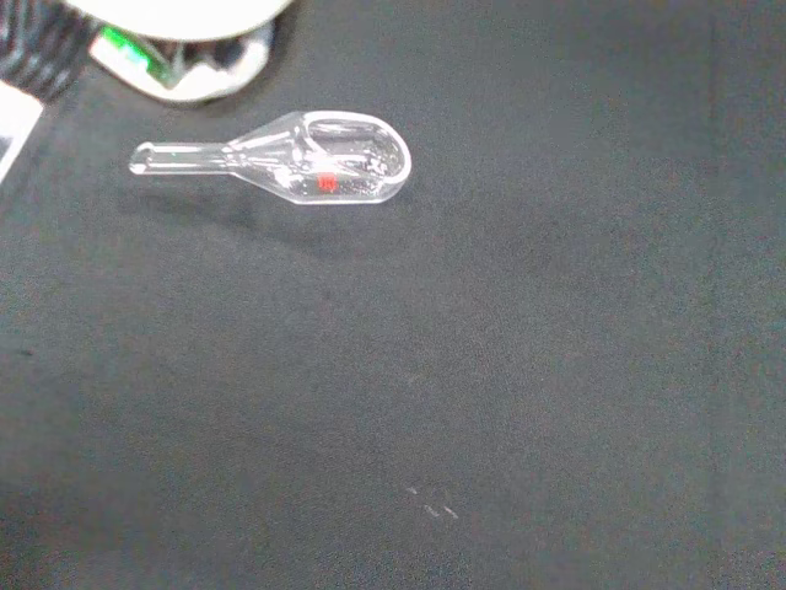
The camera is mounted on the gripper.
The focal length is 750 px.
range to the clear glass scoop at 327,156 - 30.7 cm.
